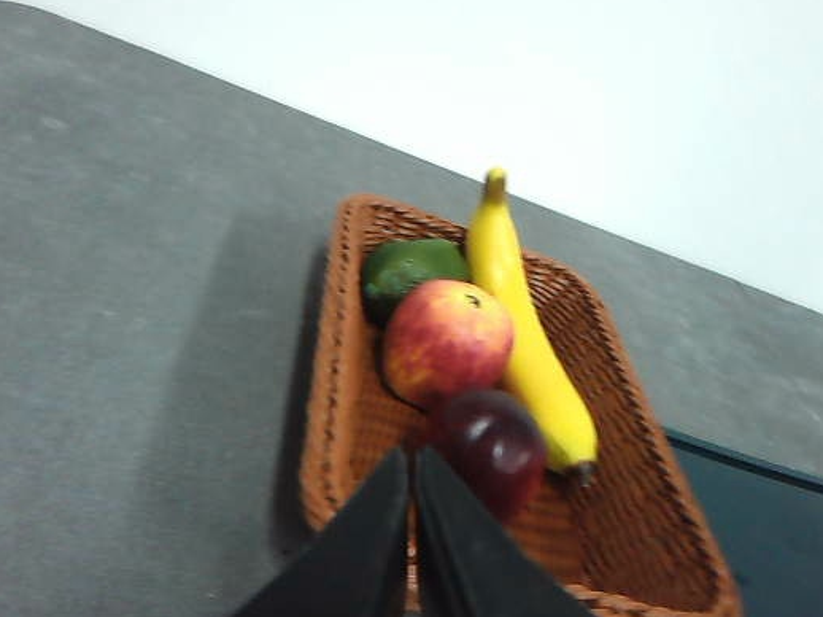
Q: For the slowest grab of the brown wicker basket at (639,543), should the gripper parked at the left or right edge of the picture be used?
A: left
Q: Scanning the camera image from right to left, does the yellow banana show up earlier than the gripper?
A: yes
